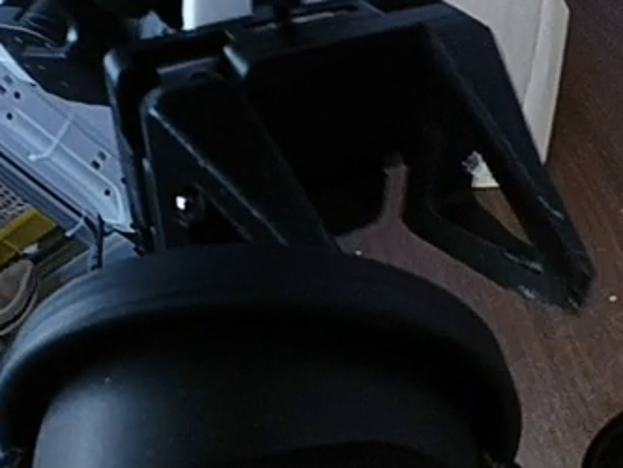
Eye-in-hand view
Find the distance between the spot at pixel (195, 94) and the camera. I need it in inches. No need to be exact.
about 5 in
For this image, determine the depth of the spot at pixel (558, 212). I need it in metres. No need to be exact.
about 0.13 m
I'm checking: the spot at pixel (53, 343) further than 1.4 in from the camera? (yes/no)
yes
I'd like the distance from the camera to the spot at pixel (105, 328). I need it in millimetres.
about 73 mm
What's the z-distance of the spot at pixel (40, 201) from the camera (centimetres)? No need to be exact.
about 83 cm
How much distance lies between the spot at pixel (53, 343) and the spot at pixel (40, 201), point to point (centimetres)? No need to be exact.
about 83 cm
